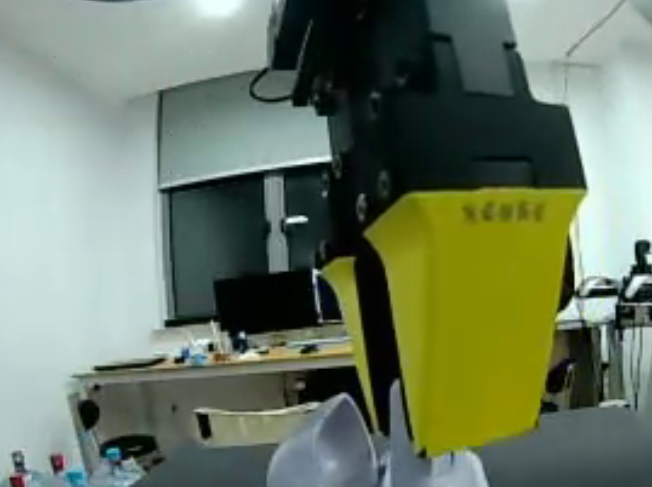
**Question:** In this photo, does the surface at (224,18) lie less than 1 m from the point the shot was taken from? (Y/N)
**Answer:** N

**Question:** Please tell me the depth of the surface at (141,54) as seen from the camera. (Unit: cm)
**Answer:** 278.3 cm

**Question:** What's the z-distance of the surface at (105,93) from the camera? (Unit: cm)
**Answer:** 316.2 cm

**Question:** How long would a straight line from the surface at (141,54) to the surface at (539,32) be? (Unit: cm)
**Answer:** 234.1 cm

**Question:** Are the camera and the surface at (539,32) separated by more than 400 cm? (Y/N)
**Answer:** N

